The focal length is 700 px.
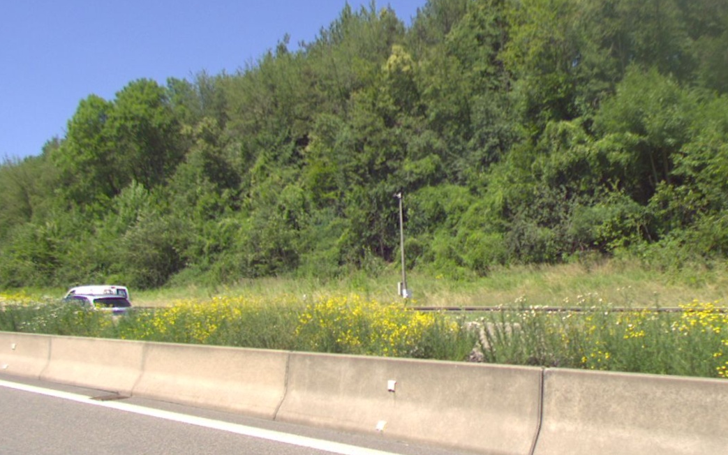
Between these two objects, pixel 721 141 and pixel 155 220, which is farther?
pixel 155 220

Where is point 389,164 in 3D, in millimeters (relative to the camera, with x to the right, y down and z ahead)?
(1792, -4291, 49949)

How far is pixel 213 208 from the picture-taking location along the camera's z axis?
63.2 m

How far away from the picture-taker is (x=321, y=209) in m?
60.3

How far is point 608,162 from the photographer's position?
36137 mm

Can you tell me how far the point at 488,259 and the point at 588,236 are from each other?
590cm

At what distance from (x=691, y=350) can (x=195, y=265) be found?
57129mm

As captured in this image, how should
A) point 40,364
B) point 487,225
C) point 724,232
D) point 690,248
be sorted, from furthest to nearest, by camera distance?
point 487,225, point 690,248, point 724,232, point 40,364

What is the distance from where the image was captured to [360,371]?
7569mm

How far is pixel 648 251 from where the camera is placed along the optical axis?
3177 cm

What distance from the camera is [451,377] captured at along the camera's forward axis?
670 centimetres

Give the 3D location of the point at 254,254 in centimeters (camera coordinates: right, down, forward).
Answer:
(-815, 200, 5225)

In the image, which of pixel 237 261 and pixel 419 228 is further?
pixel 237 261

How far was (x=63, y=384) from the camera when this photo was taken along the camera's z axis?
12193 mm

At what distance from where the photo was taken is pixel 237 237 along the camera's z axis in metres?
57.0

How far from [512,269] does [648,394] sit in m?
29.9

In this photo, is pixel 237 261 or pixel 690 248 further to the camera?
pixel 237 261

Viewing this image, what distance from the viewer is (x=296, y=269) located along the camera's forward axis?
49849mm

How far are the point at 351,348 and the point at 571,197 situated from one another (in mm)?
30567

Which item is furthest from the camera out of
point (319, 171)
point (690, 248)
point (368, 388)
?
point (319, 171)

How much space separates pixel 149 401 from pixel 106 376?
168cm

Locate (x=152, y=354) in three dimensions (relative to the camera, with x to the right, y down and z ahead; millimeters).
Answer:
(-3228, 1886, 10629)

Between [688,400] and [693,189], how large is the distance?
96.5 feet
